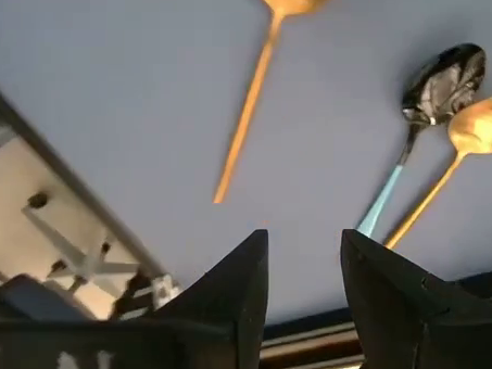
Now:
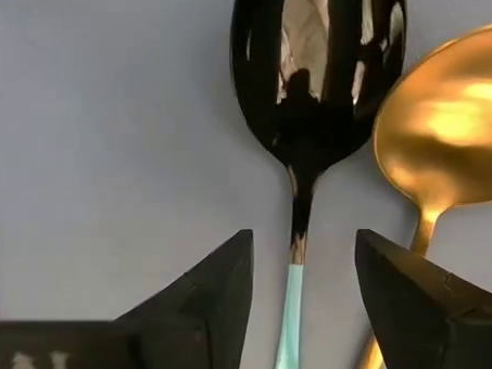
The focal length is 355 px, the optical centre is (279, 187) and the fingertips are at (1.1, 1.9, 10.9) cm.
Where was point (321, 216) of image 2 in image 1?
[419, 145]
